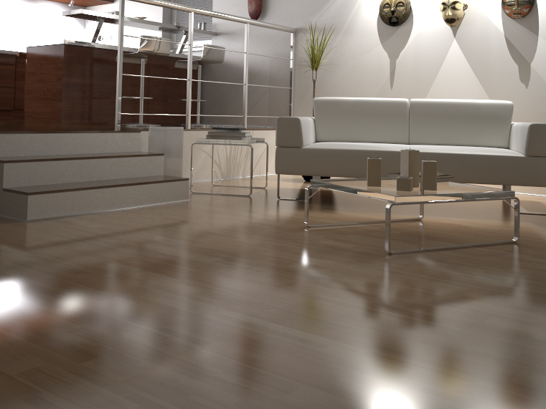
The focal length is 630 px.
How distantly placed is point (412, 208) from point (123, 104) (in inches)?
131

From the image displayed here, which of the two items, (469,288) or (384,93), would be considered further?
(384,93)

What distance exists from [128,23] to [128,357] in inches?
203

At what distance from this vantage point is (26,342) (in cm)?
166

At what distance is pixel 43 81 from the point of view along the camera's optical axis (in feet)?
19.1

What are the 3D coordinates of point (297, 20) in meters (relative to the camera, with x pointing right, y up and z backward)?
(0.26, 1.89, -6.30)

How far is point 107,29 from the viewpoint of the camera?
26.7ft

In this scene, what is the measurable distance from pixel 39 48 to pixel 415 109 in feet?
11.8

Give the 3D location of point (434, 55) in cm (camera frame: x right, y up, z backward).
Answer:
(143, 131, -549)

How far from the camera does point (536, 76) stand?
16.5 ft

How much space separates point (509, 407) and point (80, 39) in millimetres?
8099

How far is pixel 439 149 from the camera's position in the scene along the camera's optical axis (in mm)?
4147

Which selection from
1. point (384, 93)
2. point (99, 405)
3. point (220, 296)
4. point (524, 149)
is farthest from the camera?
point (384, 93)

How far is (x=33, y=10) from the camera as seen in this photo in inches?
305

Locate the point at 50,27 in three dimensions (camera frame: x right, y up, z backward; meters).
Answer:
(-2.96, 2.32, -7.98)

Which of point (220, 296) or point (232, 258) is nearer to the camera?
point (220, 296)

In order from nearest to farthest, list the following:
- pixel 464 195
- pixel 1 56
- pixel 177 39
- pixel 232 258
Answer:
pixel 232 258 < pixel 464 195 < pixel 1 56 < pixel 177 39

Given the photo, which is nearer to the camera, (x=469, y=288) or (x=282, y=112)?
(x=469, y=288)

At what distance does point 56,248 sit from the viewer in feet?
8.92

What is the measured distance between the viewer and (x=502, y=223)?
376 cm

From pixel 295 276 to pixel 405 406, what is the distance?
3.35ft

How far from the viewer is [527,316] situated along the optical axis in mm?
2027

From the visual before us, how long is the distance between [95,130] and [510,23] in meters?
3.43
